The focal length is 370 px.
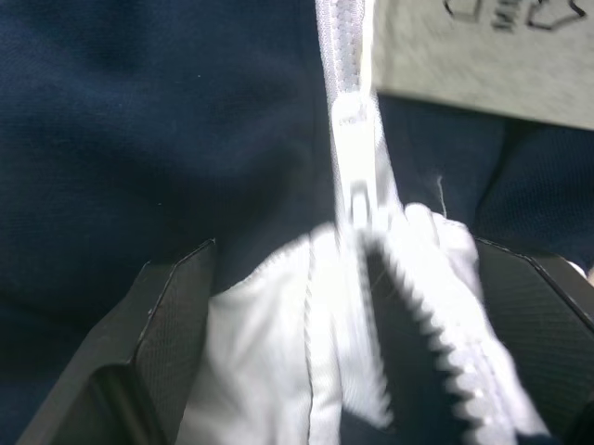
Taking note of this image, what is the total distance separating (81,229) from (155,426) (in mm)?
44

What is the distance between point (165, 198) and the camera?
0.283 feet

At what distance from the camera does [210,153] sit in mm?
88

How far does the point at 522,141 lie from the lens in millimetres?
101

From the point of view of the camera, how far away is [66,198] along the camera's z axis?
77 mm

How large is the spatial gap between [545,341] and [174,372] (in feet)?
0.239

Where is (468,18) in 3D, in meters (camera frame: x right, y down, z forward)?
(0.040, -0.048, 0.084)

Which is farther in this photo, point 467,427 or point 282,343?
point 282,343

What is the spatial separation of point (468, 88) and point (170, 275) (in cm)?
8.5

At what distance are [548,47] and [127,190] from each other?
101 mm

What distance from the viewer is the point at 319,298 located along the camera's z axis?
0.087 m

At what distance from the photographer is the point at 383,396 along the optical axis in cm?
7.8

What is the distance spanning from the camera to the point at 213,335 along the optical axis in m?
0.089

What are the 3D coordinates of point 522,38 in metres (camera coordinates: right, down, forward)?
(0.051, -0.043, 0.082)

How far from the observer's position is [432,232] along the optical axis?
91 mm

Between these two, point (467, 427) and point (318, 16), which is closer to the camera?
point (467, 427)

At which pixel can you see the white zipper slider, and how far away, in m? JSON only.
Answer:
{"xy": [354, 120], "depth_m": 0.094}
